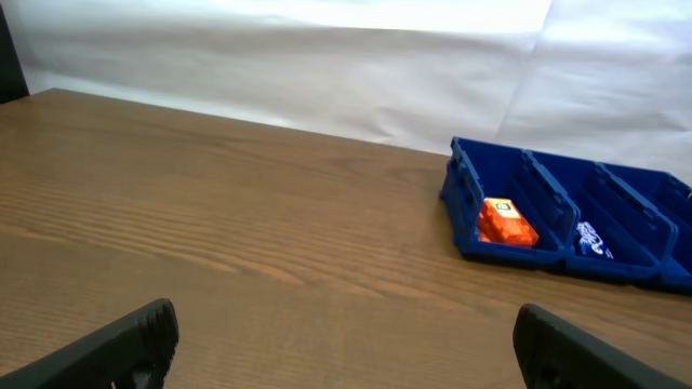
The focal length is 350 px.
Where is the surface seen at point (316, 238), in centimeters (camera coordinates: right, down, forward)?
(-2.4, 4.6, 38.1)

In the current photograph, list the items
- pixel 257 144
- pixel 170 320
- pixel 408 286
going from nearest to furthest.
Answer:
pixel 170 320
pixel 408 286
pixel 257 144

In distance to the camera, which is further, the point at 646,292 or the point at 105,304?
the point at 646,292

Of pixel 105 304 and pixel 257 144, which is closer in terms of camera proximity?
pixel 105 304

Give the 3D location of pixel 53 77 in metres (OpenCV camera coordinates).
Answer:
(-0.517, -0.215, 0.630)

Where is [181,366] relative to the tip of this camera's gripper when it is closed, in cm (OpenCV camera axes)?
(-11.0, 8.4, 14.7)

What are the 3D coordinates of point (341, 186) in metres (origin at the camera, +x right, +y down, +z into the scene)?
(0.004, -0.013, 0.482)

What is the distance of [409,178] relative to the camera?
527 mm

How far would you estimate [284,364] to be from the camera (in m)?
0.255

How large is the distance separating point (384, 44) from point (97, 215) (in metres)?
0.441

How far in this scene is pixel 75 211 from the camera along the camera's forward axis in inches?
14.32

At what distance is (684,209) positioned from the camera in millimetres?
427

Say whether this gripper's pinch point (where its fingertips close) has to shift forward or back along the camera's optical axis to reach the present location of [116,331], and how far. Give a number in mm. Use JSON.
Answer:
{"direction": "back", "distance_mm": 19}

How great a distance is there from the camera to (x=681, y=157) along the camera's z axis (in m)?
0.574

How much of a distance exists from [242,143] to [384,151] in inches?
9.16

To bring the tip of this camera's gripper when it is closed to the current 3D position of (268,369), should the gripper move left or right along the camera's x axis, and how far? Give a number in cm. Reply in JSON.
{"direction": "left", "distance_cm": 5.0}

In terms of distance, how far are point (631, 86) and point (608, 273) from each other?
334mm

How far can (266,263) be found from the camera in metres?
0.339

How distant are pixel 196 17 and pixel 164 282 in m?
0.437

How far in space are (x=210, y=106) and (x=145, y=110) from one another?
0.358ft

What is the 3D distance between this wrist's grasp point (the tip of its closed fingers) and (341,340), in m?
0.199

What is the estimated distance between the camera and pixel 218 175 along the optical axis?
1.510 feet

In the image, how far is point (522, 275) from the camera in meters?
0.375

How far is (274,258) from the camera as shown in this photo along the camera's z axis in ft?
1.136

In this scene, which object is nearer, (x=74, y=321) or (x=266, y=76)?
(x=74, y=321)

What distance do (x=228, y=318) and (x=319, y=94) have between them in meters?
0.409

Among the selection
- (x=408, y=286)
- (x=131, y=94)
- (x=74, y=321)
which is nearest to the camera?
(x=74, y=321)
